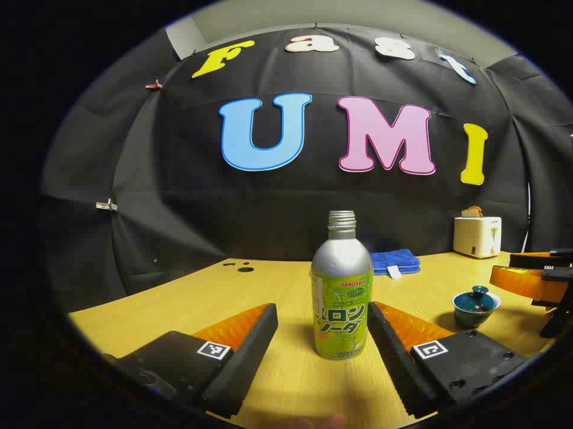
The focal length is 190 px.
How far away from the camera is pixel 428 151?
494 millimetres

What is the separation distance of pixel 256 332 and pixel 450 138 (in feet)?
2.764

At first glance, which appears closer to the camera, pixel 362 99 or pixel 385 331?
pixel 385 331

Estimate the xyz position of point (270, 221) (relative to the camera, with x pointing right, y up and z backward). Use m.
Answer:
(-0.052, -0.025, -0.621)

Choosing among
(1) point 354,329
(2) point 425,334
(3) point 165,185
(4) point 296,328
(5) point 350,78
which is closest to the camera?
(2) point 425,334

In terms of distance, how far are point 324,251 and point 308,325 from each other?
0.182m

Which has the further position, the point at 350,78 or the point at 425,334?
the point at 350,78

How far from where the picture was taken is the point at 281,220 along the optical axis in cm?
61.6

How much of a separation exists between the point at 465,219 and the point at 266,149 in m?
0.780

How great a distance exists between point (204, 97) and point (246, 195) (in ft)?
1.655

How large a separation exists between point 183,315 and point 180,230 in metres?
0.439

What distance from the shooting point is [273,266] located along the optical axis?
0.613 meters

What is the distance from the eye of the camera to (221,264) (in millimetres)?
642

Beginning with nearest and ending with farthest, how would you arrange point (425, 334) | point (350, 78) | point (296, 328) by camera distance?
point (425, 334) → point (296, 328) → point (350, 78)

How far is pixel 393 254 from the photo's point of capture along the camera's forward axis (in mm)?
562

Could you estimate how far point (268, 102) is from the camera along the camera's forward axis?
1.791 feet

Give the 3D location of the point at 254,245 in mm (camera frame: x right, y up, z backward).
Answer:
(-113, -119, -651)

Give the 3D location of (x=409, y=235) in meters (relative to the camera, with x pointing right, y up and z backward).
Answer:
(0.435, -0.084, -0.574)

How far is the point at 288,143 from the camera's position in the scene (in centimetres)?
54.9

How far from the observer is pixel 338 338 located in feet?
0.472

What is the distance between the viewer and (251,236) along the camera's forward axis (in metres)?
0.643

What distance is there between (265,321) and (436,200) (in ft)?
2.350
